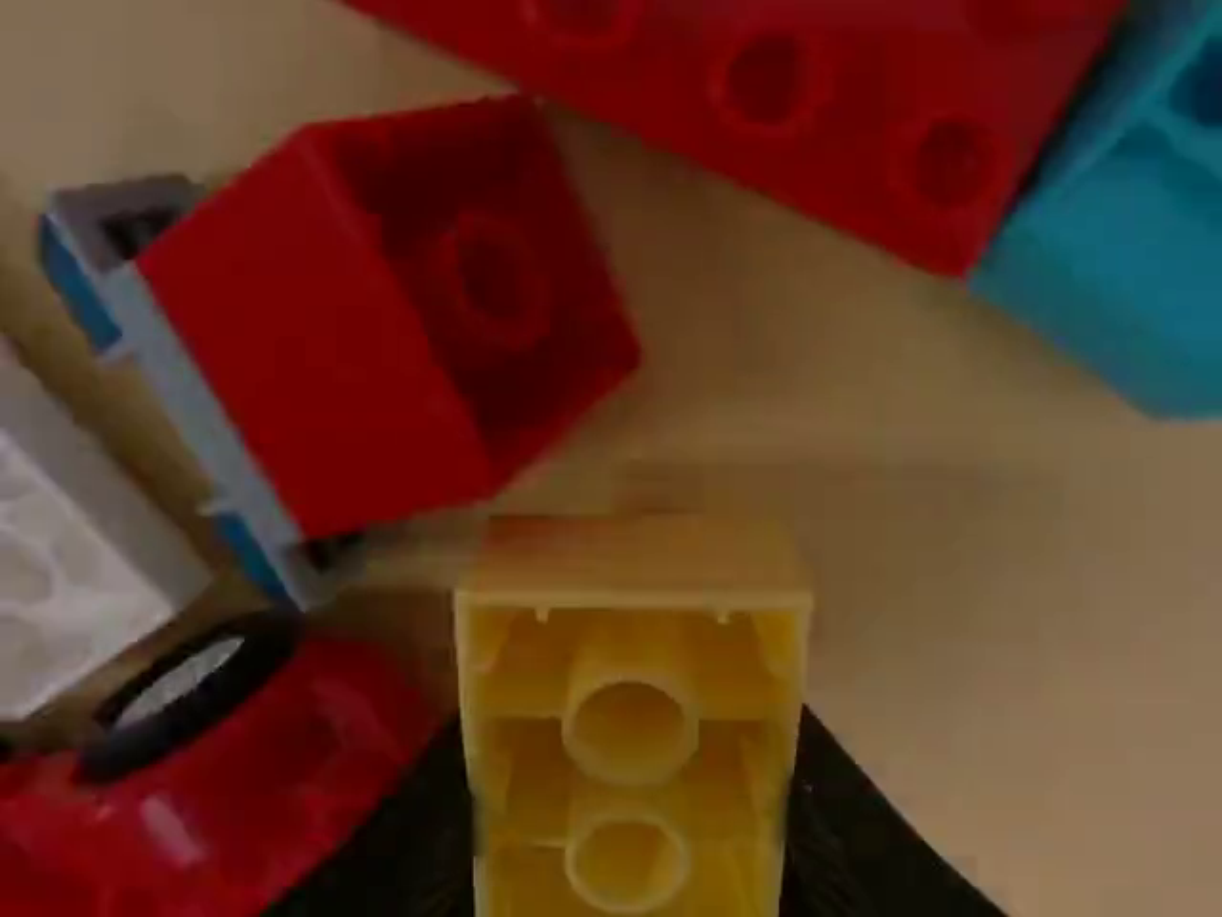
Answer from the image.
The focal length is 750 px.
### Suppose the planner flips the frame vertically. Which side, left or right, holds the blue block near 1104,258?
right

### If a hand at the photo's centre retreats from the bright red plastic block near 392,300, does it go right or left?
right

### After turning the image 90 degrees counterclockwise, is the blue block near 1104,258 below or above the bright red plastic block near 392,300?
above

